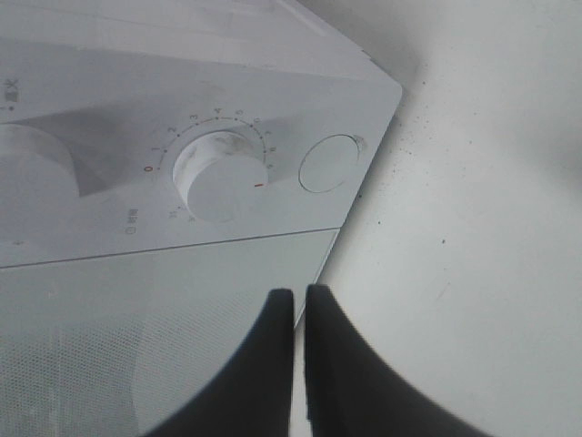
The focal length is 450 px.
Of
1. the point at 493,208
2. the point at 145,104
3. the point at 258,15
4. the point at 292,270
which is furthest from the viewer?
the point at 292,270

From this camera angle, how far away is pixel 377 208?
0.263 m

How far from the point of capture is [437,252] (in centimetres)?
22.8

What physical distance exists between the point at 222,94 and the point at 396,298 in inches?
5.82

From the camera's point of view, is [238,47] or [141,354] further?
[141,354]

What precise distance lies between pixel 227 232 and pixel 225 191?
0.145 ft

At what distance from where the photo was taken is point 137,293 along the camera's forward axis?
22.6 cm

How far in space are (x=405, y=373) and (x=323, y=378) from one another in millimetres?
188

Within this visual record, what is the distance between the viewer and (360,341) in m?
0.087

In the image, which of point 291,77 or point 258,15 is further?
point 258,15

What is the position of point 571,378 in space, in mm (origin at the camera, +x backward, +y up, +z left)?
(-176, -68, -108)

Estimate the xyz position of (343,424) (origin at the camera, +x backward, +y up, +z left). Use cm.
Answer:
(-6.1, -3.0, -0.7)

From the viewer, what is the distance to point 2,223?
0.169m

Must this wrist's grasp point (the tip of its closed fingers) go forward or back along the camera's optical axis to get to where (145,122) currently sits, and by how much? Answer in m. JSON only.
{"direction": "forward", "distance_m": 0.047}

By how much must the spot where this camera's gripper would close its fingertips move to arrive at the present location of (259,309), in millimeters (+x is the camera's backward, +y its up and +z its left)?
(-165, -36, 20)

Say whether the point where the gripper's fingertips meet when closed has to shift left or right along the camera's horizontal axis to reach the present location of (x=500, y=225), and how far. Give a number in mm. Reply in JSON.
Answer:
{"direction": "right", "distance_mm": 91}

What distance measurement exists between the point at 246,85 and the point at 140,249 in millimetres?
90

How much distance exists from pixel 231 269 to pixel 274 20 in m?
0.134

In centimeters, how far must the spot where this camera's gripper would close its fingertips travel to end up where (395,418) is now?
6.0

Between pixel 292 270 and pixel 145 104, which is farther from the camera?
pixel 292 270

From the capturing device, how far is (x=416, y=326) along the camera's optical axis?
240 mm

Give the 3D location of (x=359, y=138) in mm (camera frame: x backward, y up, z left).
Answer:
(-224, 31, -34)

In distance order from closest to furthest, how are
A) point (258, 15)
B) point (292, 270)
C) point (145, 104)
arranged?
point (145, 104) → point (258, 15) → point (292, 270)

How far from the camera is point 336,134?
216mm

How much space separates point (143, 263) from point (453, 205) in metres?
0.150

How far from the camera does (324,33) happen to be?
258 millimetres

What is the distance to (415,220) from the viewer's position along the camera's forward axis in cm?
24.0
